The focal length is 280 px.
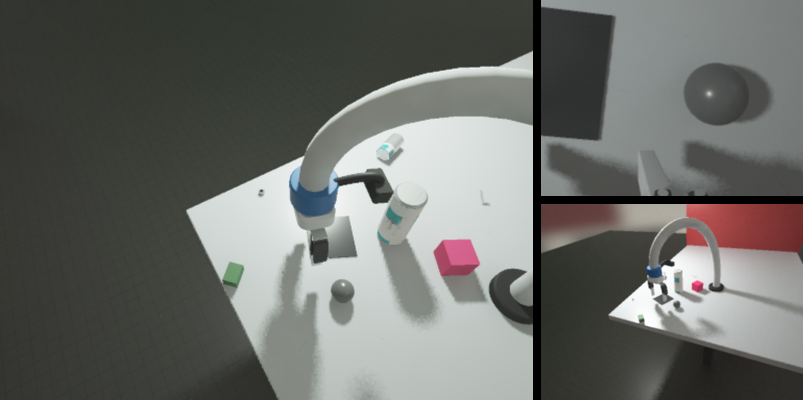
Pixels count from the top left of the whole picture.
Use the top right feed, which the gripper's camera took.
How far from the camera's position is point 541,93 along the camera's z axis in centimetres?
17.8

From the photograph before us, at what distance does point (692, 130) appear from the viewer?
0.708ft

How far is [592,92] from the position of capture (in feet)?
0.612

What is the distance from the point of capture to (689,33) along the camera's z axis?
0.645ft

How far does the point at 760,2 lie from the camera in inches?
8.04
